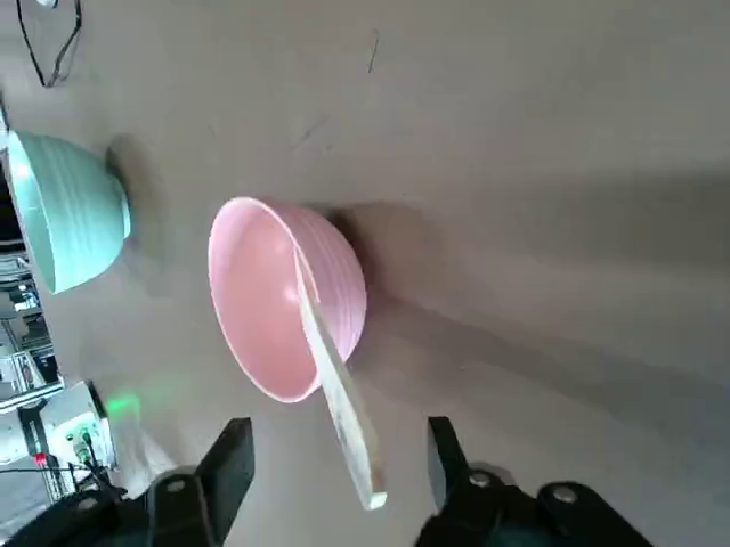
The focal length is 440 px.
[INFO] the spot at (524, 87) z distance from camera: 0.174 m
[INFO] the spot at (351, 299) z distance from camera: 0.228 m
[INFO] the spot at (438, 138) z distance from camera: 0.208 m
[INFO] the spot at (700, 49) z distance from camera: 0.133 m
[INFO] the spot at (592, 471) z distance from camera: 0.187 m
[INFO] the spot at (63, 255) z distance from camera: 0.488 m
